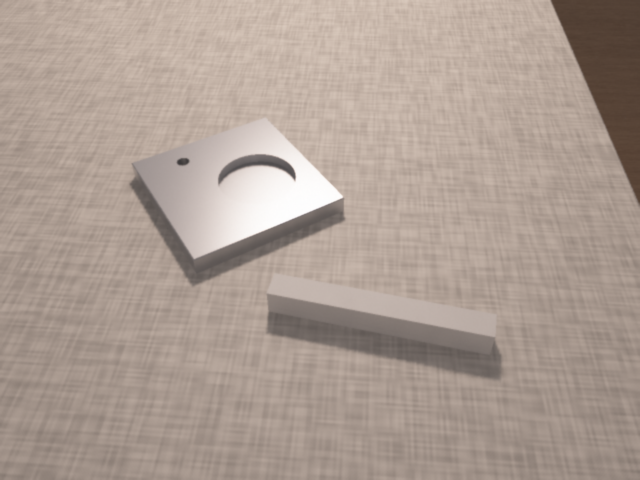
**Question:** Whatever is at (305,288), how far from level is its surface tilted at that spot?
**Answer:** about 0 deg

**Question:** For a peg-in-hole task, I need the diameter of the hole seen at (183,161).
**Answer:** about 7 millimeters

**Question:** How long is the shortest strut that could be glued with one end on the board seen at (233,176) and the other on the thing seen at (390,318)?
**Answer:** about 28 millimeters

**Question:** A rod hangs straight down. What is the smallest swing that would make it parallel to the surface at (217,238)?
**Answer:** about 90 deg

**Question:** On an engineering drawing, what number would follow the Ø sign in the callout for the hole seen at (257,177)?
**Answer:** about 40 millimeters

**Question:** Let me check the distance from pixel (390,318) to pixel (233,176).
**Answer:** about 123 millimeters

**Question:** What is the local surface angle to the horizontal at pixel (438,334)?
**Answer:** about 90 deg

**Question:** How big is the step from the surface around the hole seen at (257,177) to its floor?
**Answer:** about 5 millimeters

